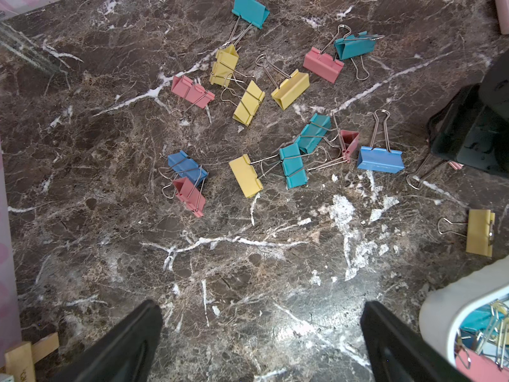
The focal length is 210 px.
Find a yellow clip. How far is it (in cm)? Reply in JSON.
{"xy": [243, 170], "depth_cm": 28.1}
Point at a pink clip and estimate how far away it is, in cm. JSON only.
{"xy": [321, 64], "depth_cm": 29.1}
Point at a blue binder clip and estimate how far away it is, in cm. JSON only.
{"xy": [376, 159], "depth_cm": 27.0}
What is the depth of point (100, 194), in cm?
31.2
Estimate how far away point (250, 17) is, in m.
0.314
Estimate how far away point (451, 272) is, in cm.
26.5
